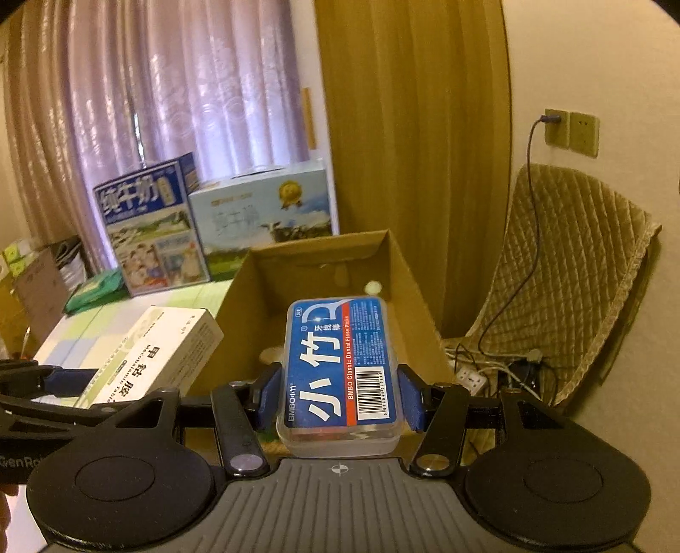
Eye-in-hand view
Query: How wide is the blue label near (338,383) where the fingers would close on it? I need it in mm. No need to be exact.
Result: 44 mm
Query: Looking at this photo, what's the depth of the power strip? I need it in mm. No need to be exact.
Result: 726 mm
Query: Please report the distance between the lens and the blue label near (338,383). I need it in mm. No need to be exact.
Result: 127 mm
Query: Distance, the power strip near (471,377) to the cardboard box near (263,208)? I need it in mm. No need to be exact.
Result: 617 mm
